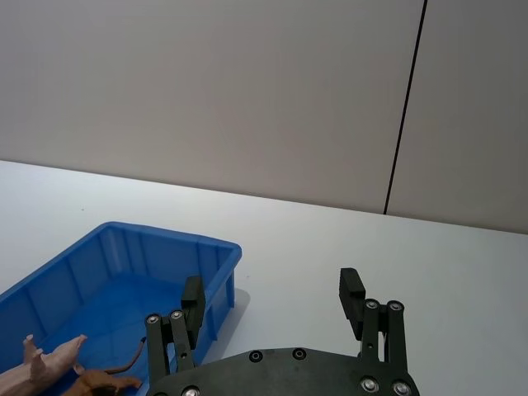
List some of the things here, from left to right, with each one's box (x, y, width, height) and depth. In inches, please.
1. blue plastic bin: [0, 223, 242, 150]; 15.1 in
2. pink toy pig: [0, 335, 87, 61]; 10.0 in

